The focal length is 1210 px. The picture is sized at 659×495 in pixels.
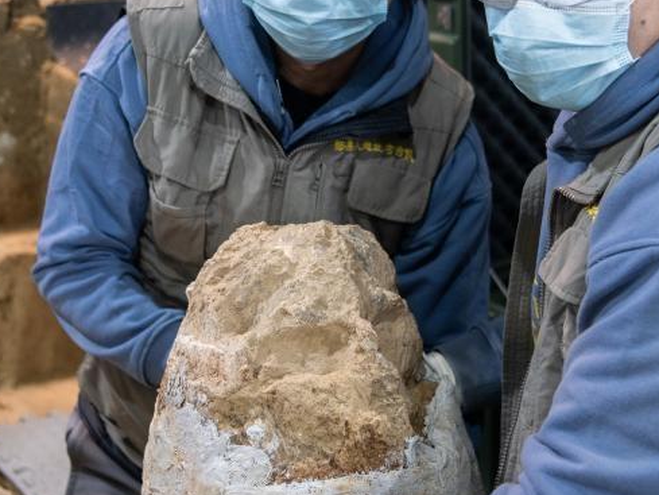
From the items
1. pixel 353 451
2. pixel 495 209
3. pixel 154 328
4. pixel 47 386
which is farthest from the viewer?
pixel 47 386

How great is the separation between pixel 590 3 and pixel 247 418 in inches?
29.3

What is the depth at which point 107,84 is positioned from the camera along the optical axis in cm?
236

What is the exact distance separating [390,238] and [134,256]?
1.64 feet

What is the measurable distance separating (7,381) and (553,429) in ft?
9.91

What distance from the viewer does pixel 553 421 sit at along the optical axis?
136 cm

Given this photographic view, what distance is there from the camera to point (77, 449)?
2493 millimetres

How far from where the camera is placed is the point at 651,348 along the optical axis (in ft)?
4.18

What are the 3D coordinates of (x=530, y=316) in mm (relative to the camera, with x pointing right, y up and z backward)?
(302, -103, -1815)

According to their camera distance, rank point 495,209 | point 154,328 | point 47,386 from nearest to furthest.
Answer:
point 154,328
point 495,209
point 47,386

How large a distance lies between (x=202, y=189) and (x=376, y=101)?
363 mm

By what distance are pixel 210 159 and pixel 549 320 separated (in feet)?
3.03

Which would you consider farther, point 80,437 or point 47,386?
point 47,386

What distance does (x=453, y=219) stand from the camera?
7.87 ft

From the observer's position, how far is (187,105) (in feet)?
7.54

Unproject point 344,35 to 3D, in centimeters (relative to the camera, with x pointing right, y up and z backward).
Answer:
(3, 39, -222)

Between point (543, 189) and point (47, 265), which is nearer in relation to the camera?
point (543, 189)

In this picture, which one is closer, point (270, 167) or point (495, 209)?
point (270, 167)

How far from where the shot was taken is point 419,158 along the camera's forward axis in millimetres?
2331

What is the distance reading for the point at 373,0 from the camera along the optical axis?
219 centimetres

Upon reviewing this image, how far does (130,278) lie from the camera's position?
7.63 feet

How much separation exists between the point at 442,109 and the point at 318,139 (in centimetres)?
27

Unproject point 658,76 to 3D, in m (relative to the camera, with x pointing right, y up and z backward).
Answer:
(0.40, 0.21, -1.47)
